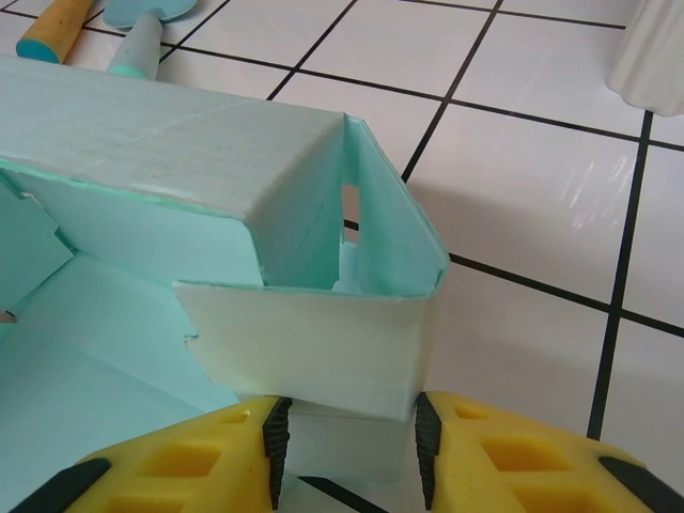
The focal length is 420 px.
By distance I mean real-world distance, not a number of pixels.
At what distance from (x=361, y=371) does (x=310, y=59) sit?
0.812 ft

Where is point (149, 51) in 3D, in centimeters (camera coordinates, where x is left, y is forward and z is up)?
(12.0, 26.0, 13.0)

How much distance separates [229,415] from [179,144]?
0.055m

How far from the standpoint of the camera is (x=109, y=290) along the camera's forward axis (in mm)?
191

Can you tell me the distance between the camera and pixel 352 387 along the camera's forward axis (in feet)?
0.274

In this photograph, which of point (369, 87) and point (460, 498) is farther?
point (369, 87)

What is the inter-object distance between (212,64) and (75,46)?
12.1 centimetres

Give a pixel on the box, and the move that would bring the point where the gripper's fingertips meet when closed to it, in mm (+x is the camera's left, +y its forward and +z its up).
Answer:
(321,343), offset (6, -19, 20)

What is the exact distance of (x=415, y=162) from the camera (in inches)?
8.36

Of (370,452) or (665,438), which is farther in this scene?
(665,438)

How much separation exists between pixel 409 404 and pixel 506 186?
14.3 centimetres

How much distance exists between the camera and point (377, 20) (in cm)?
29.0

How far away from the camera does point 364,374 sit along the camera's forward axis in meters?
0.079

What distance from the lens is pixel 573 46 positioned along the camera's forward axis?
0.823 ft

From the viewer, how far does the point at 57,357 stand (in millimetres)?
177

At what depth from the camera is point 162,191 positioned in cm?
7.5

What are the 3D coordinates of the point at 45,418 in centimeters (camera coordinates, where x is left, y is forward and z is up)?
(11.5, 16.2, -6.1)

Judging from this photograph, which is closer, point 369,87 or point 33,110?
point 33,110
